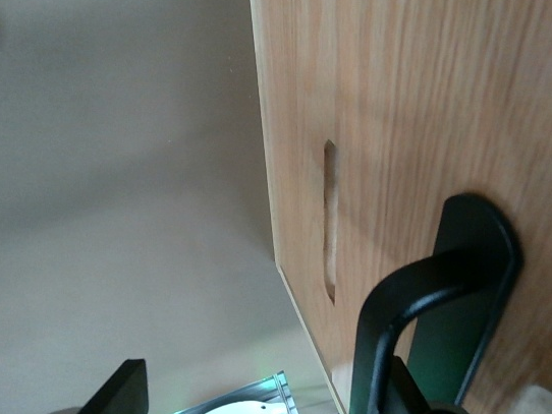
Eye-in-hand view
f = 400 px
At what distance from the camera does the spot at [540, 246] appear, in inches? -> 3.7 inches
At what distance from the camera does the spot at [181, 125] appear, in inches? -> 13.3 inches
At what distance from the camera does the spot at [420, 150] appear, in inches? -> 5.3 inches
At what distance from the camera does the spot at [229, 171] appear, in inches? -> 14.8 inches
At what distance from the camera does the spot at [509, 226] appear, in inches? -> 4.0 inches
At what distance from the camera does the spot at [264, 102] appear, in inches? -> 13.3 inches
